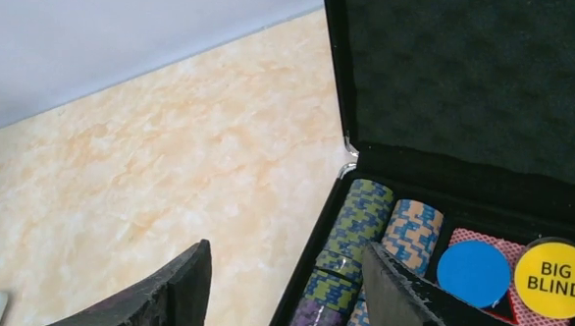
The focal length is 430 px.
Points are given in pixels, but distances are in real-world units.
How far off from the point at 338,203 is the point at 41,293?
1.259 feet

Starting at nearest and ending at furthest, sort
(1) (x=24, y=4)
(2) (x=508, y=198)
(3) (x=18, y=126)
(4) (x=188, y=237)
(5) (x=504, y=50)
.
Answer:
(5) (x=504, y=50), (2) (x=508, y=198), (4) (x=188, y=237), (1) (x=24, y=4), (3) (x=18, y=126)

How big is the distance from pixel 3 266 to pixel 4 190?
0.453 feet

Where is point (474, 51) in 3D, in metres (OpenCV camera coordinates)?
(0.121, -0.072, 0.276)

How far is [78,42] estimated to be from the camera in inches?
24.28

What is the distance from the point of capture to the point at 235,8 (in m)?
0.579

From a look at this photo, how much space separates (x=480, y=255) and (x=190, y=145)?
35.1 cm

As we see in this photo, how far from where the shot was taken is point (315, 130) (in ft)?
1.510

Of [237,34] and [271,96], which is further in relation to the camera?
[237,34]

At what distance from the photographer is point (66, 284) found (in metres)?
0.494

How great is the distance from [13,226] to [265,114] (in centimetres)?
39.1

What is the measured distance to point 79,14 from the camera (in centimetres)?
57.8

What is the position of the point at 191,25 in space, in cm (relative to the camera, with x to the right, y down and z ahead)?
(-13.1, -18.8, 59.8)

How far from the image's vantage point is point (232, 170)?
479 mm

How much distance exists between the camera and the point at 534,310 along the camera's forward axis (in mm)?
274

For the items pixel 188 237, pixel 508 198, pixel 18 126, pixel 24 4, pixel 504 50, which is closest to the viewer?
pixel 504 50

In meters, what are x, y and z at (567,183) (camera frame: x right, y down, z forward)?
(0.199, 0.014, 0.294)

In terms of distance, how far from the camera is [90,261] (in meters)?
0.495

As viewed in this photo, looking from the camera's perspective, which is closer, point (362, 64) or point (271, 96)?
point (362, 64)

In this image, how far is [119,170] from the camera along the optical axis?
556 mm

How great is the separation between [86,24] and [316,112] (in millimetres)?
352

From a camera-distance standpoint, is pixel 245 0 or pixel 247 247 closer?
pixel 247 247

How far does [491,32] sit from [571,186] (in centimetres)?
12.6
